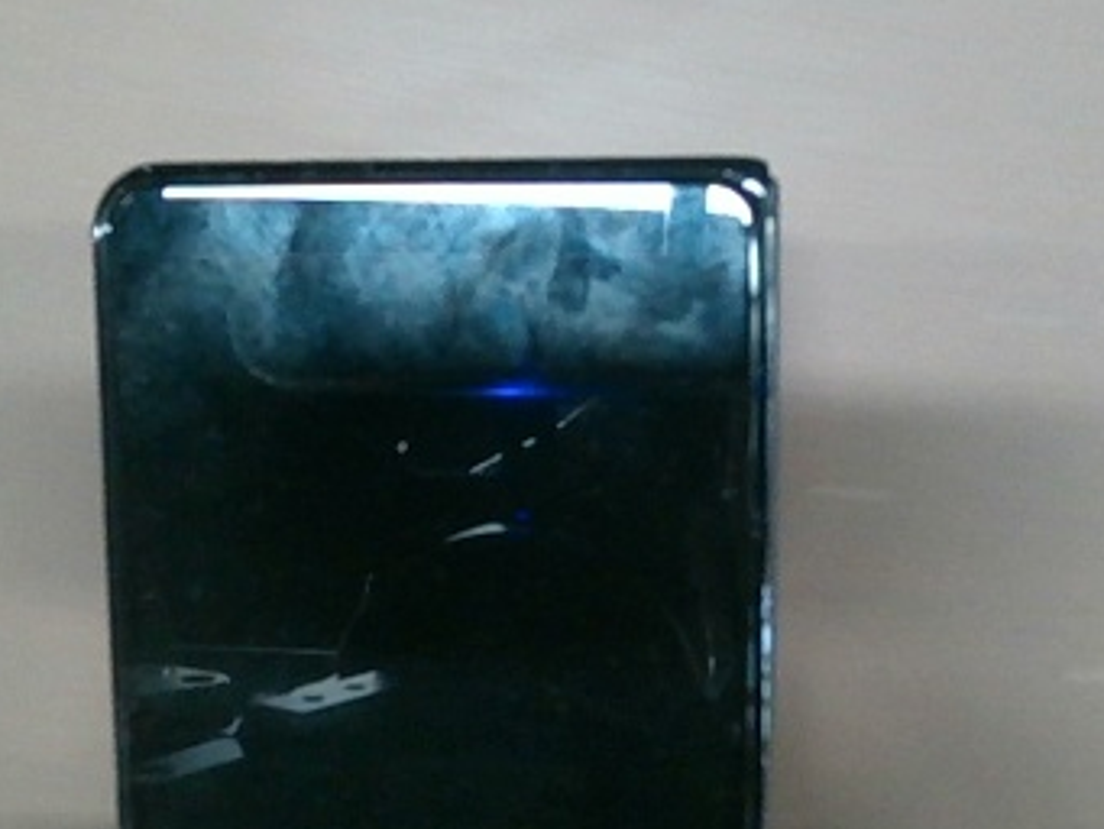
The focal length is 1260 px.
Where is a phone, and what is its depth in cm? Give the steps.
Position in the image: (438, 412)
Endpoints: (114, 686), (768, 686)
Size in the image = 768 - 114 = 654 px
Actual size ≈ 6.7 cm
Depth = focal length · actual size / size in the image = 1260 · 6.7 / 654 = 12.9 cm
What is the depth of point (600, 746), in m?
0.128
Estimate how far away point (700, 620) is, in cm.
12.6
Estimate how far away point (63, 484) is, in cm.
17.7
